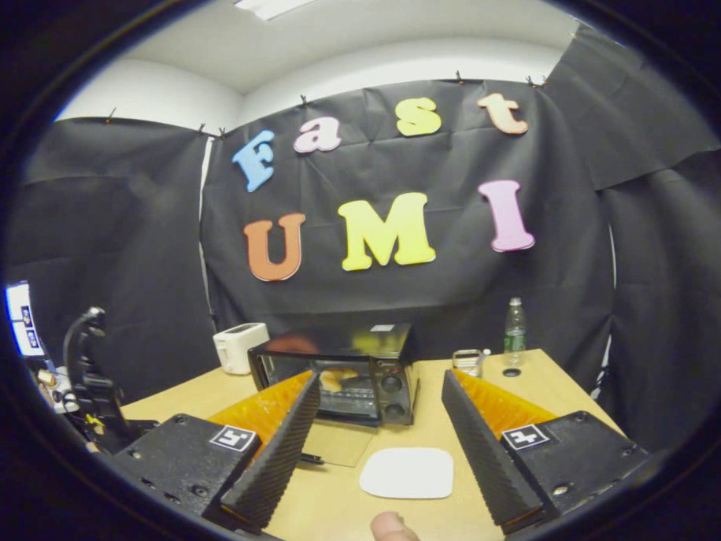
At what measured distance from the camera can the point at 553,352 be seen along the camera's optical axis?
0.688 m

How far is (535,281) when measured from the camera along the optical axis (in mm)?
738

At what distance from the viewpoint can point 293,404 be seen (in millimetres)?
108

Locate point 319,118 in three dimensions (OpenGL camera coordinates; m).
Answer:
(-0.240, 0.929, -1.133)

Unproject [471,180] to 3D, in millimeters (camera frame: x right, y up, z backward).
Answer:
(425, 403, -871)

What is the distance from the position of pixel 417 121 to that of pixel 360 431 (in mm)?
1315

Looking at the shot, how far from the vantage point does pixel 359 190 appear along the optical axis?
3.395 feet

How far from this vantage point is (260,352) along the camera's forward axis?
1.650ft

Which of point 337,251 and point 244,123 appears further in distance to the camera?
point 244,123

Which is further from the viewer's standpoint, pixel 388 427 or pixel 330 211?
pixel 330 211

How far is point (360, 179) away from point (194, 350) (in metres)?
1.206

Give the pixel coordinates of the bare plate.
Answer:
[408, 472]

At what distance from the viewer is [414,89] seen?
3.253 feet

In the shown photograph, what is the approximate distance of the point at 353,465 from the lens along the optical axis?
309mm

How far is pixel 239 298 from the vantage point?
1.152 metres

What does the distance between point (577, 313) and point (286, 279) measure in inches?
46.88

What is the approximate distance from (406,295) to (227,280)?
89.5 cm
